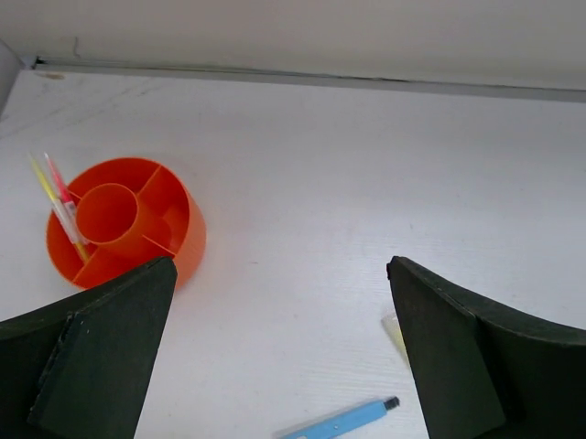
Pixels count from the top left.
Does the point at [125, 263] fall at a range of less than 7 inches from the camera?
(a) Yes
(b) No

b

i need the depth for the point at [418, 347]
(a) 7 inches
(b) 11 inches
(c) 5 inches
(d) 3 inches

c

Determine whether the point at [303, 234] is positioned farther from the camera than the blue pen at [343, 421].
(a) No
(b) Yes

b

